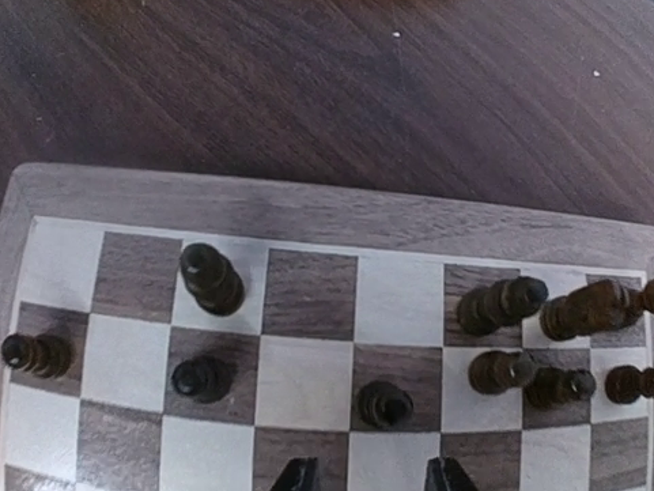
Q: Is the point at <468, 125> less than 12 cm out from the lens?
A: no
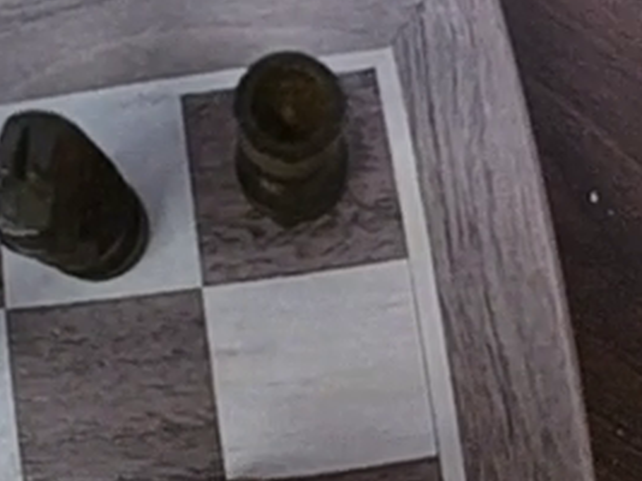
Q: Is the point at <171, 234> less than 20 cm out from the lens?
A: yes
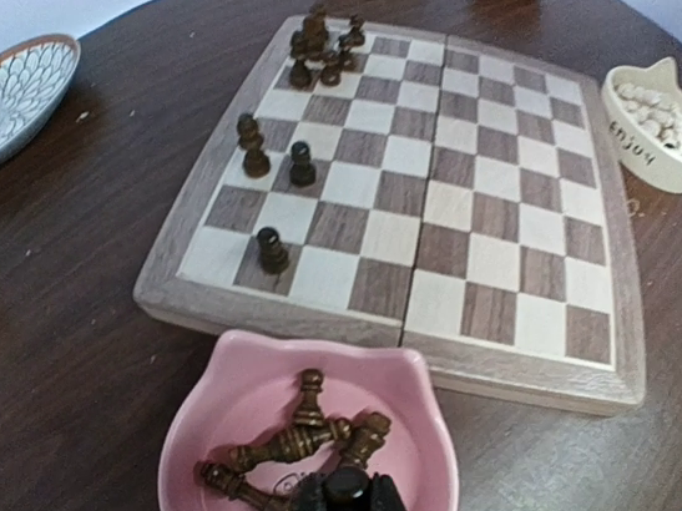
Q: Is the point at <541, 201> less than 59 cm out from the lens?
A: yes
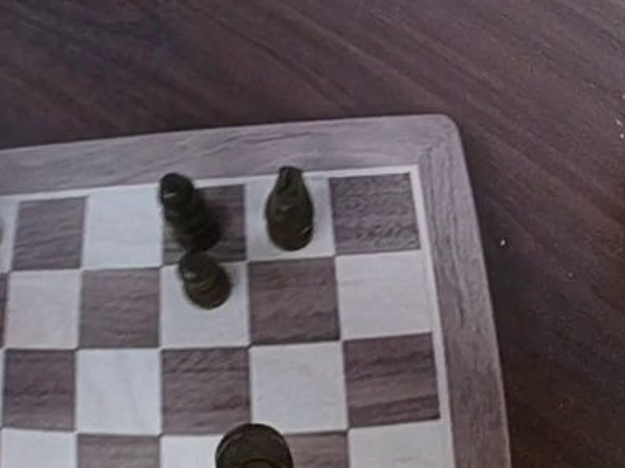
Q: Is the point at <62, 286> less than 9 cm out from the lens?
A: no
